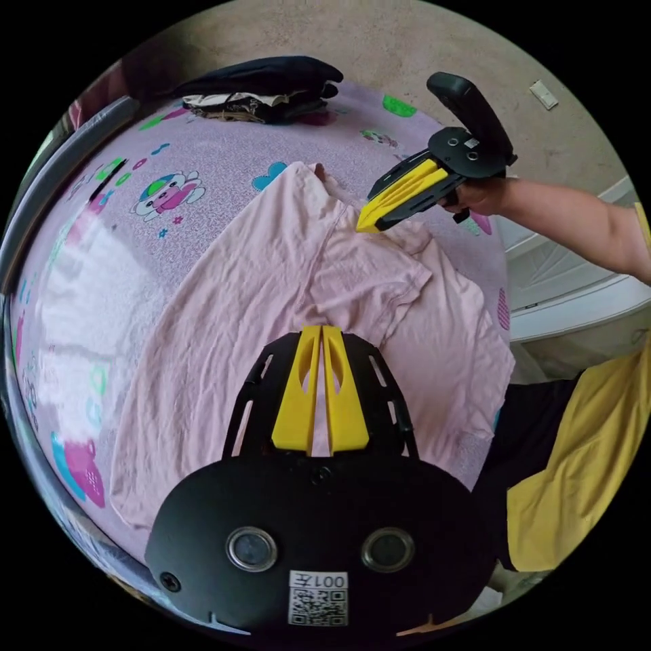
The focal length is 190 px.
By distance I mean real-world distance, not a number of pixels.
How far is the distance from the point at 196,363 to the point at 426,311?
312 millimetres

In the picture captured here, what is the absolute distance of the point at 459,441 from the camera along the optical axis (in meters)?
0.237

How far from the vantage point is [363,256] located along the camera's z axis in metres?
0.254

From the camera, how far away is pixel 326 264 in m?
0.239

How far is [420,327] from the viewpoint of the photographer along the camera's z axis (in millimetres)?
254

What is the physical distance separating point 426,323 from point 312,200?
0.849ft

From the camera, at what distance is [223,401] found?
18.0 centimetres

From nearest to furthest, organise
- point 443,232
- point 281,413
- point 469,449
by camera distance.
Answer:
point 281,413 < point 469,449 < point 443,232

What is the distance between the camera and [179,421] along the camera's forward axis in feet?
0.525

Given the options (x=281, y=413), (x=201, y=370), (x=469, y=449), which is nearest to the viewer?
(x=281, y=413)

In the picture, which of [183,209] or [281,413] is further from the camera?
[183,209]

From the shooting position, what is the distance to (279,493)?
0.041m

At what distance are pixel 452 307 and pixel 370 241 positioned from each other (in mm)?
173

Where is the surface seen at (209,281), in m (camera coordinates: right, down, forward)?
(-0.145, -0.059, 0.199)

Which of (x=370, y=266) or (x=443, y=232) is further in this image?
(x=443, y=232)

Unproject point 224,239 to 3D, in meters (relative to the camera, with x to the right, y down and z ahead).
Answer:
(-0.141, -0.121, 0.213)

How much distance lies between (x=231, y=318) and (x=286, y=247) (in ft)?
0.372

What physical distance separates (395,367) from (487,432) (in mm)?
260

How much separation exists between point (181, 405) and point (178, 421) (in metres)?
0.020

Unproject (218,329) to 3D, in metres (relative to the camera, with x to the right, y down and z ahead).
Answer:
(-0.125, -0.001, 0.193)

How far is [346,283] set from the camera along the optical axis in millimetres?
240

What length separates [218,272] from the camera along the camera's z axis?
8.00 inches

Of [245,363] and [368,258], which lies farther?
[368,258]
